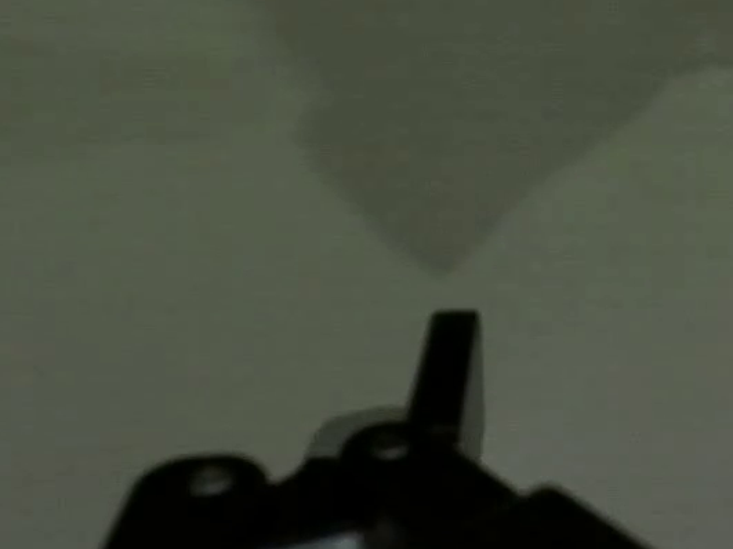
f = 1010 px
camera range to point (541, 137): 0.37m.
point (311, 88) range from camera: 0.37m.
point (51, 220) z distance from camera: 0.38m.
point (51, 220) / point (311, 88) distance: 0.10m.
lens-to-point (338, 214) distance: 0.38m.
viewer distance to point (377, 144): 0.37m.
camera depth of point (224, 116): 0.38m.
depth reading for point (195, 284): 0.38m.
